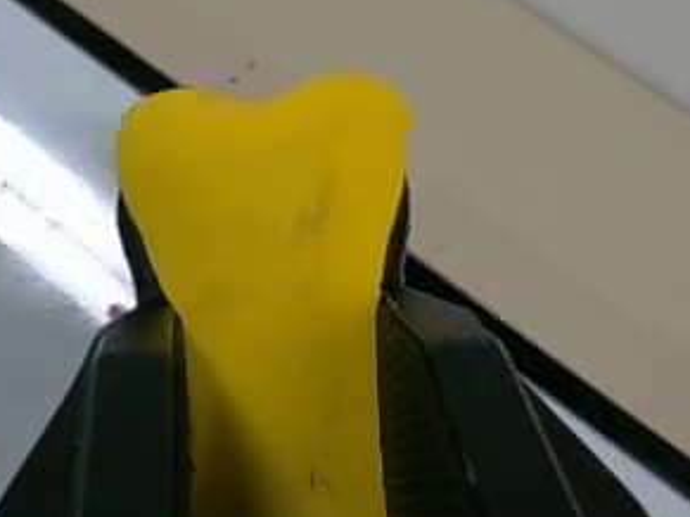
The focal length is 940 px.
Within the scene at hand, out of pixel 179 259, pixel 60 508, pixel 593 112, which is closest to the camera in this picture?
pixel 60 508

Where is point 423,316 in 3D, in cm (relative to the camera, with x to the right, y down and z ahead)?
(0.7, 0.5, 9.1)

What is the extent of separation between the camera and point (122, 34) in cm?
14.0

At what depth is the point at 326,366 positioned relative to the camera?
97 mm

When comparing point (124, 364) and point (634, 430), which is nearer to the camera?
point (124, 364)

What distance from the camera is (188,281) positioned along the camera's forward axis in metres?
0.098

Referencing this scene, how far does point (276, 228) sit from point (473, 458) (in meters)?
0.038

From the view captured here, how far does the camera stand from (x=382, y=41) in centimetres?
15.1

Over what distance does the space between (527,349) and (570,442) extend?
2.32 inches

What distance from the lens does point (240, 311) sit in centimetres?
9.8

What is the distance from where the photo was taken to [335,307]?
3.87 inches

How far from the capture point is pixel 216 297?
0.098m

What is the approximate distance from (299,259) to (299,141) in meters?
0.014

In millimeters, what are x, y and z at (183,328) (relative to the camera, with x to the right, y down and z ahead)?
(-17, 7, 96)

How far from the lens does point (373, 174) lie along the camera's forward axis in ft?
0.339

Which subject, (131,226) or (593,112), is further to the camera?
(593,112)

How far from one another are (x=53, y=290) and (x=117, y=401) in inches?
2.31

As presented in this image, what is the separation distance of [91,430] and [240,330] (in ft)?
0.096

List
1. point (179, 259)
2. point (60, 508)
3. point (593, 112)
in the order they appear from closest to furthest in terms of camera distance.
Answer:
1. point (60, 508)
2. point (179, 259)
3. point (593, 112)

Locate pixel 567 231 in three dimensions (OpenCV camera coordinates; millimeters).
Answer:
(32, -4, 145)

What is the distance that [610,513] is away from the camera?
0.071m

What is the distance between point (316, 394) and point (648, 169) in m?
0.078
